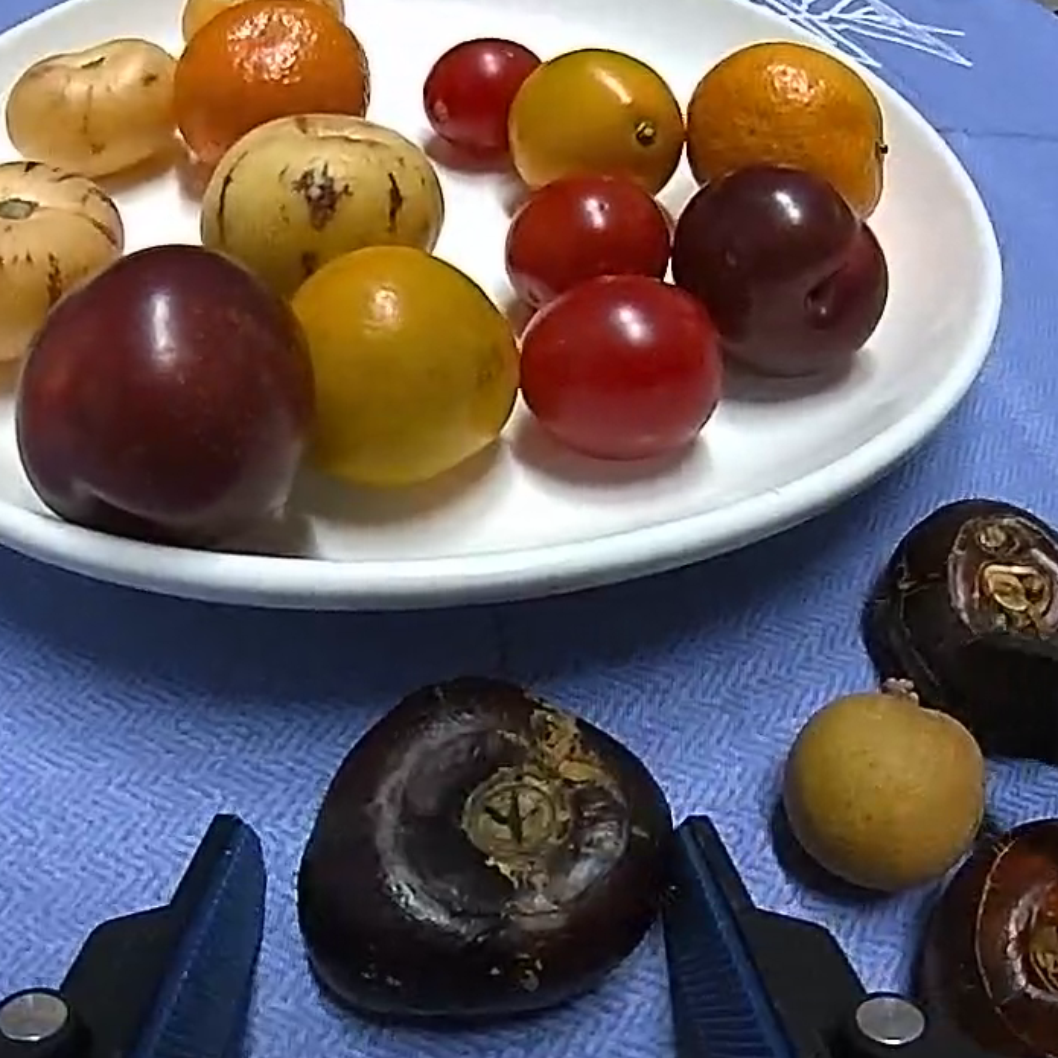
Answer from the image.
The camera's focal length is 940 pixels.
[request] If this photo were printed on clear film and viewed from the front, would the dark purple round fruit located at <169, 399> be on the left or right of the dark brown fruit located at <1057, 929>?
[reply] left
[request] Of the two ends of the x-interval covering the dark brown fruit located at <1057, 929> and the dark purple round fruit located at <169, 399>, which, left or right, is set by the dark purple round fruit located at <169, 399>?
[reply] left
